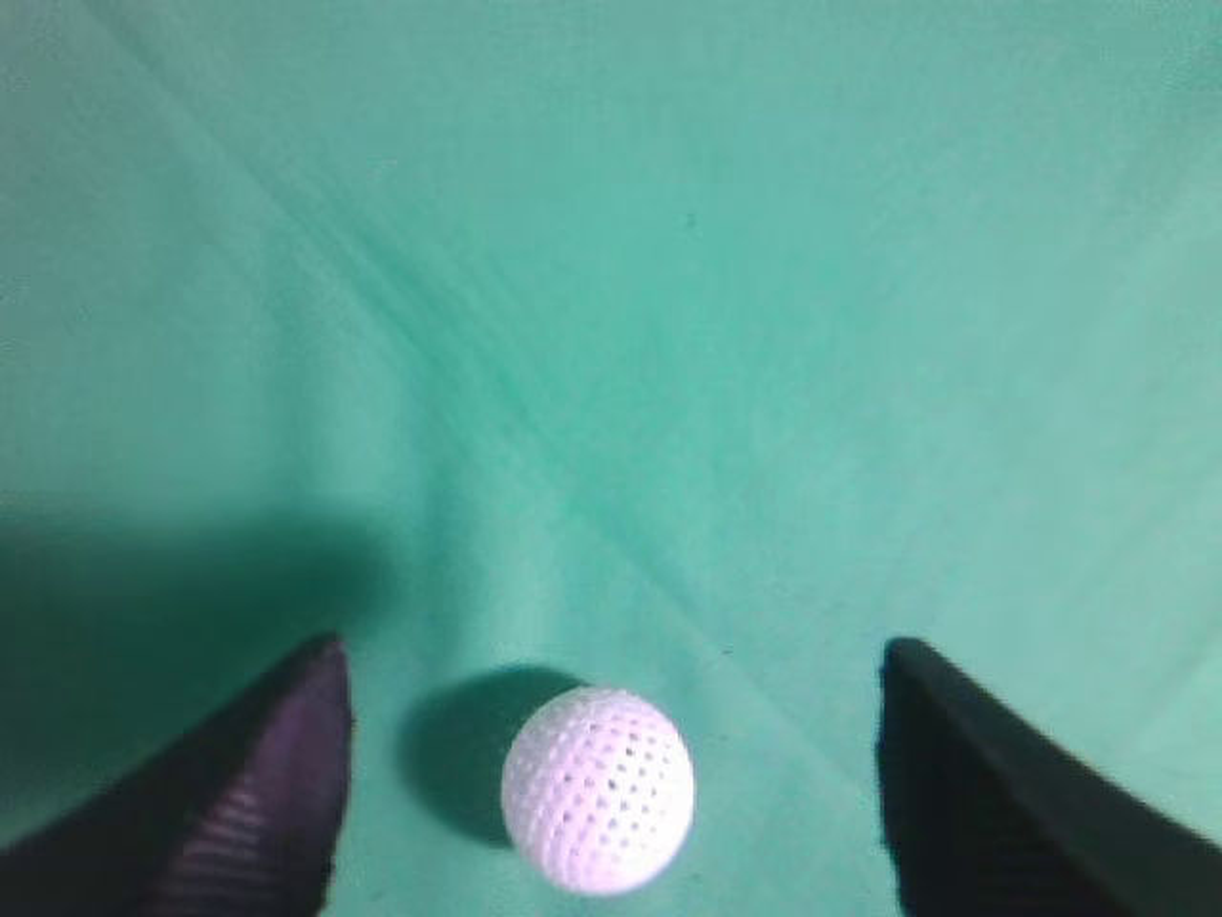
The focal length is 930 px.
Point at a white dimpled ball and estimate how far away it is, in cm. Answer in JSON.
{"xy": [596, 782], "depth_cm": 19.9}
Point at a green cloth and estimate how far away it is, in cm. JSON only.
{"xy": [718, 344], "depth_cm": 24.4}
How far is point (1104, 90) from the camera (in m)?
0.25
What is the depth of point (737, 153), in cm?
24.8
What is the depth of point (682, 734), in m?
0.23
